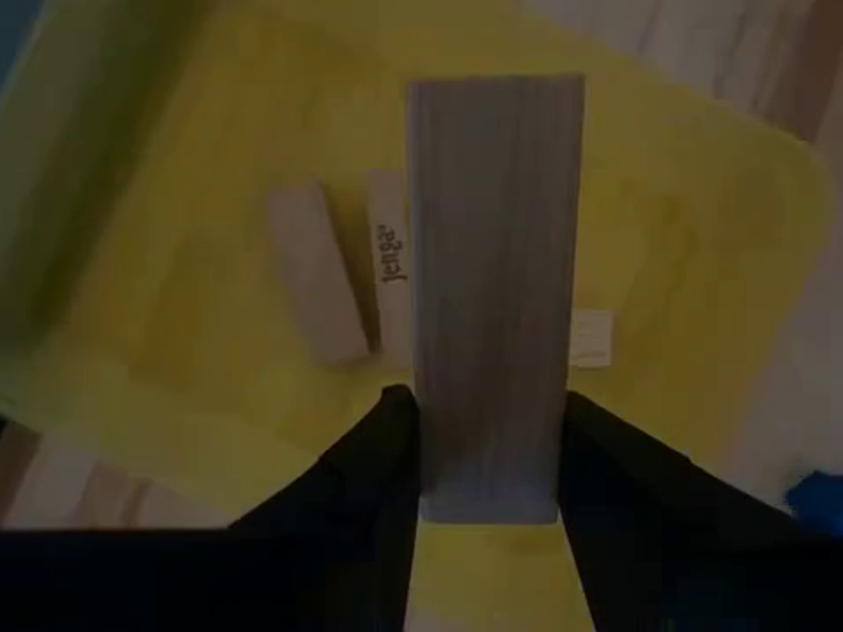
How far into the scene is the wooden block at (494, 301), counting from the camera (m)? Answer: About 0.089 metres from the camera.
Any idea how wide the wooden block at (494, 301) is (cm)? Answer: About 2.5 centimetres across.
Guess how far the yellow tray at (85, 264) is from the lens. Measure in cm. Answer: Somewhere near 23.7 centimetres.
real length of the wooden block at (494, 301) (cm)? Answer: Approximately 7.2 centimetres.
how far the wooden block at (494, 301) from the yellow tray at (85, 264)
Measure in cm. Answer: That's roughly 21.7 centimetres.
